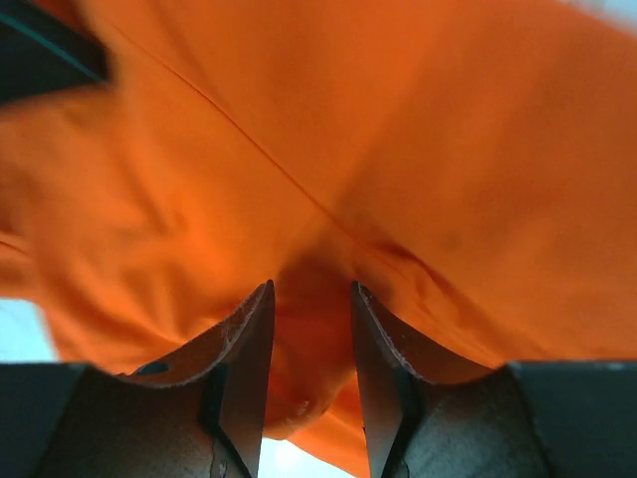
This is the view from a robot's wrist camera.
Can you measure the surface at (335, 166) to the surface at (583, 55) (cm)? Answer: About 8.3 cm, straight-line.
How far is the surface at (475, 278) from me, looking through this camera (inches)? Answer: It's roughly 5.8 in from the lens.
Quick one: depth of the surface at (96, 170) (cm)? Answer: Somewhere near 16.2 cm.
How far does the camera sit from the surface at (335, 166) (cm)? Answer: Close to 14.2 cm.
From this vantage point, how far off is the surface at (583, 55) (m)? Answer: Around 0.116 m.
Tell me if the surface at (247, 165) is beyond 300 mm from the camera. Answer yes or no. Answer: No
